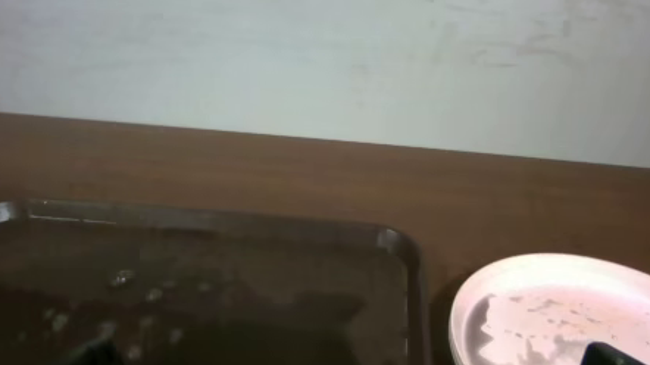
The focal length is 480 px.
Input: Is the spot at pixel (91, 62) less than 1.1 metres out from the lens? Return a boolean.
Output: True
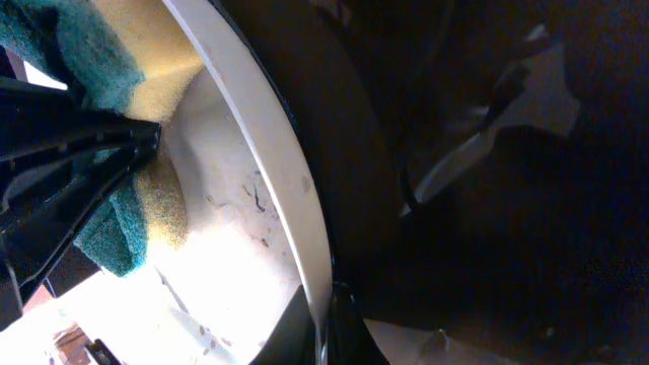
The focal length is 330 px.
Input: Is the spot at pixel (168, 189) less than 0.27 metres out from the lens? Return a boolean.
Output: True
